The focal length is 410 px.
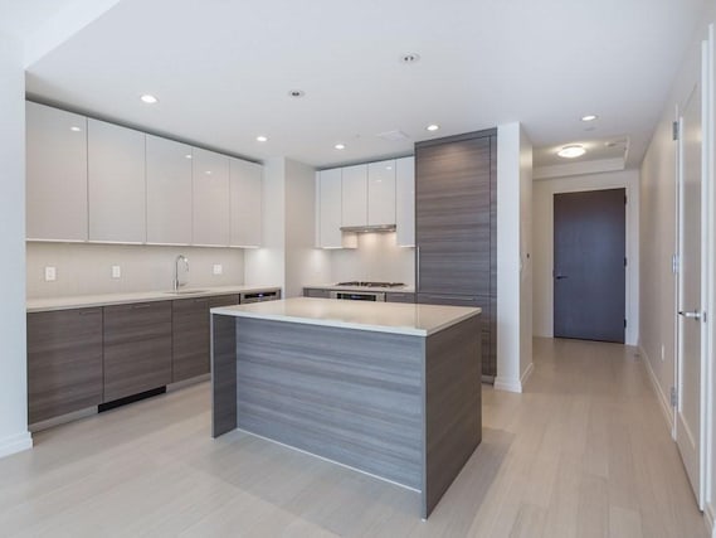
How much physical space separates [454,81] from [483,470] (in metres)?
2.44

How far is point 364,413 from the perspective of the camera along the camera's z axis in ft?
7.44

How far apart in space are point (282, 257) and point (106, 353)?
215 cm

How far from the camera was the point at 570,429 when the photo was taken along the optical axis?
2.92 m

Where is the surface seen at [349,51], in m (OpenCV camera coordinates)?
(-0.05, -1.24, 2.32)

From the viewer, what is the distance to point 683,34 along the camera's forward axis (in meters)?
2.25

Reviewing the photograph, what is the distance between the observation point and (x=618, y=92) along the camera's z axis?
301cm

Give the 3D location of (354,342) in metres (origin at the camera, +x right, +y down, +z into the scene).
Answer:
(-0.02, 0.41, 2.29)

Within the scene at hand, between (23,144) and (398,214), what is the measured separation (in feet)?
11.1

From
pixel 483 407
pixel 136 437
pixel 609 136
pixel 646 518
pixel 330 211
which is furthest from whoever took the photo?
pixel 330 211

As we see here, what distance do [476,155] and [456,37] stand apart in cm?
182

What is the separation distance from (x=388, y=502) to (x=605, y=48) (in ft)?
8.93

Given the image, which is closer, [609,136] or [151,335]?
[151,335]

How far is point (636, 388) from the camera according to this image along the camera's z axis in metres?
3.82

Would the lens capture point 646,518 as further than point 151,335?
No

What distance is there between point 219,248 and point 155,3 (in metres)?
3.14

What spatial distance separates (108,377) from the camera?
3075 millimetres

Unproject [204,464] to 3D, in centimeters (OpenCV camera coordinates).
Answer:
(-90, 114, 233)

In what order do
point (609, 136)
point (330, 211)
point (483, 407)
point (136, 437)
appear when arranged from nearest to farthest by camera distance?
point (136, 437) → point (483, 407) → point (609, 136) → point (330, 211)

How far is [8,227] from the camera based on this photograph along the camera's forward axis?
7.85 feet

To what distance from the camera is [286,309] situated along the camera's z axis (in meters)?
2.63

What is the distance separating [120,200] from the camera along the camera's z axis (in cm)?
344

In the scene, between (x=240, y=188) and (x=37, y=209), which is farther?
(x=240, y=188)
